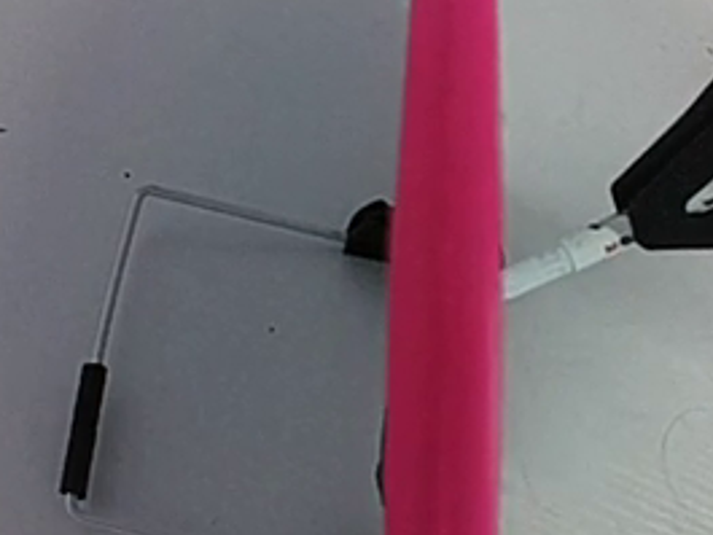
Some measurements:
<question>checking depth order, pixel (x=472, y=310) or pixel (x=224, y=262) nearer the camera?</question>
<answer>Pixel (x=472, y=310).</answer>
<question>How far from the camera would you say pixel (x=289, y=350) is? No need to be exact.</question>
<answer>39 cm.</answer>
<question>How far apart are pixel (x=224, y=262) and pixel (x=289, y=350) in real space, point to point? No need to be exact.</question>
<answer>5 cm.</answer>
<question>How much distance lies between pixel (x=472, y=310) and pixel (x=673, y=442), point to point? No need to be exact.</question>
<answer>37 cm.</answer>
